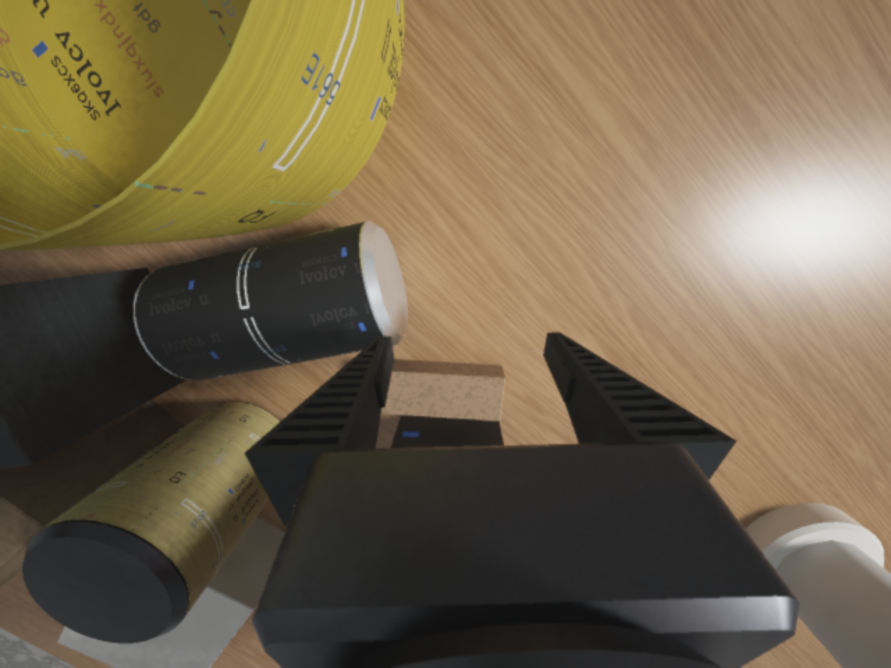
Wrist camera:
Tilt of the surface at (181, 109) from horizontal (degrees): 0
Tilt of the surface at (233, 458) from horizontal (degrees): 90
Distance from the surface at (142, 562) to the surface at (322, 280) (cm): 14.2
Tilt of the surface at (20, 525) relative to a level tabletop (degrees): 0
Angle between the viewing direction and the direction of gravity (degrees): 18
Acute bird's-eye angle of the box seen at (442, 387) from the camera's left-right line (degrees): 3
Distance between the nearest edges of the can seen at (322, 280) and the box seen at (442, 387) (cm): 2.0
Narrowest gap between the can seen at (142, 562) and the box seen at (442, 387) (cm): 7.2
